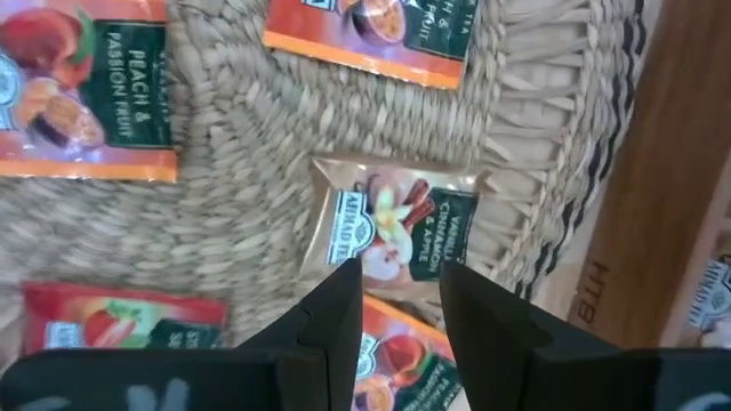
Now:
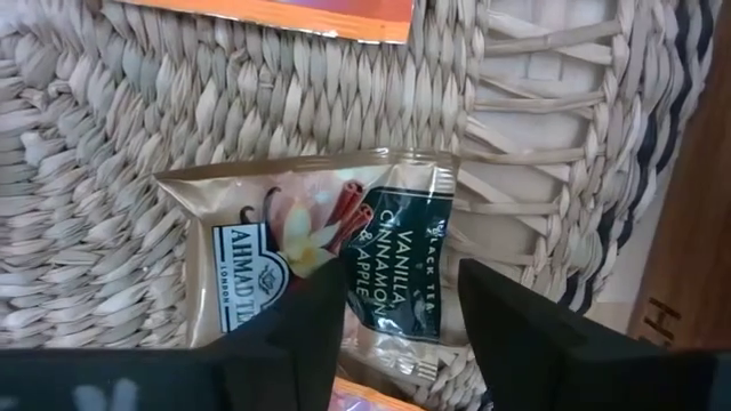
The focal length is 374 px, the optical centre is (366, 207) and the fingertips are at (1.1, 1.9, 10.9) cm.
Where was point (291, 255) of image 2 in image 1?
[379, 219]
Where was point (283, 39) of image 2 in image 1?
[380, 81]
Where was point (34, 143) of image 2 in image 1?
[217, 133]
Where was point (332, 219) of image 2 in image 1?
[407, 201]
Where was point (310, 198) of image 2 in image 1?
[395, 184]
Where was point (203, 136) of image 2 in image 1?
[322, 136]
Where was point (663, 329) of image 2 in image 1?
[599, 280]
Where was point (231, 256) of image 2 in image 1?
[344, 210]
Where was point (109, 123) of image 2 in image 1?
[264, 124]
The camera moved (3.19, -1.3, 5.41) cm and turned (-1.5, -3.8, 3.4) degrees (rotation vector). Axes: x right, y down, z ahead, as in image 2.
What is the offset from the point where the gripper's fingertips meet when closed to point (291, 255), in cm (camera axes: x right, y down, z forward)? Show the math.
Same point in image 1: (379, 219)
Lens distortion: small
With the camera's turn undone = (379, 219) rotated by (1.5, 3.8, -3.4) degrees = (404, 208)
Parallax in x = 404 - 291 = 113 px
Pixels from centre = 404 - 366 = 38 px
Depth = (focal length · move right - pixels from centre · move ahead) / parallax = (374 · 3.19 - 38 · 5.41) / 113 = (1193.06 - 205.58) / 113 = 987.48 / 113 = 8.7 cm
Right of the camera = (x - centre x) · depth / focal length = (291 - 366) · 8.7 / 374 = -1.7 cm
Down from the camera = (y - centre y) · depth / focal length = (255 - 207) · 8.7 / 374 = 1.1 cm
Offset = (right, down, depth) - fingertips = (-1.7, 1.1, 8.7) - (1.1, 1.9, 10.9) = (-2.8, -0.8, -2.2) cm
Would the fingertips close on that exact spot? maybe
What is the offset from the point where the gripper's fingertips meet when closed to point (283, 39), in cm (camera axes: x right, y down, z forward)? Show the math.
Same point in image 1: (380, 81)
Lens distortion: small
With the camera's turn undone = (380, 81) rotated by (1.5, 3.8, -3.4) degrees = (397, 68)
Parallax in x = 397 - 283 = 114 px
Pixels from centre = 397 - 366 = 31 px
Depth = (focal length · move right - pixels from centre · move ahead) / parallax = (374 · 3.19 - 31 · 5.41) / 114 = (1193.06 - 167.71) / 114 = 1025.35 / 114 = 9.0 cm
Right of the camera = (x - centre x) · depth / focal length = (283 - 366) · 9.0 / 374 = -2.0 cm
Down from the camera = (y - centre y) · depth / focal length = (39 - 207) · 9.0 / 374 = -4.0 cm
Offset = (right, down, depth) - fingertips = (-2.0, -4.0, 9.0) - (1.1, 1.9, 10.9) = (-3.1, -5.9, -1.9) cm
Would the fingertips close on that exact spot? no
